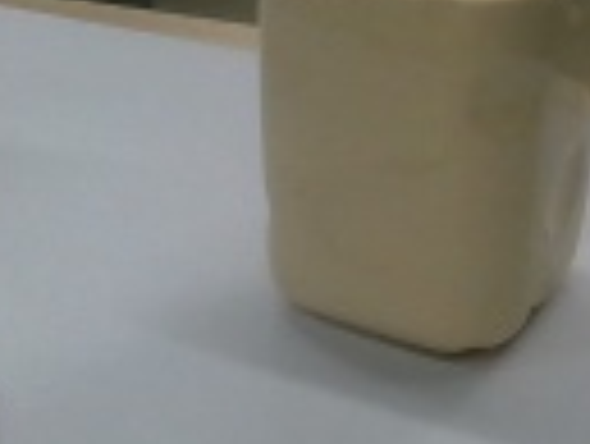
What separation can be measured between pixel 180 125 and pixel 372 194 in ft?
0.67

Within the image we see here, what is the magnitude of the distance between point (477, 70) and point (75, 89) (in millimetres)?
310

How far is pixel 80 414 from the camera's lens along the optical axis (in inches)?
10.91

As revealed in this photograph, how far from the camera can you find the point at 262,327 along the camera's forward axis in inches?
12.42

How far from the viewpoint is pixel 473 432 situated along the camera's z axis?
0.27m

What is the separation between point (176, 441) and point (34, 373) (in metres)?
0.06

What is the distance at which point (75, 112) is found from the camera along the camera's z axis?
486 mm

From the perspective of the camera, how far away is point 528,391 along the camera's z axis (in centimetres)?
28.6

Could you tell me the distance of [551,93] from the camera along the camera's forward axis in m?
0.27

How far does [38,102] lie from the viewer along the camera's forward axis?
1.640ft

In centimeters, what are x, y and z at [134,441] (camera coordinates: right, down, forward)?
(-4.5, 6.1, 26.8)

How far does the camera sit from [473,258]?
0.28 meters

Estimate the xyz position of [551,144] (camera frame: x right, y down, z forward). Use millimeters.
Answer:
(67, -20, 276)

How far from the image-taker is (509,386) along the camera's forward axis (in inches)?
11.31

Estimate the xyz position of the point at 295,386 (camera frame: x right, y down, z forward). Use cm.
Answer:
(-0.1, 4.8, 28.8)
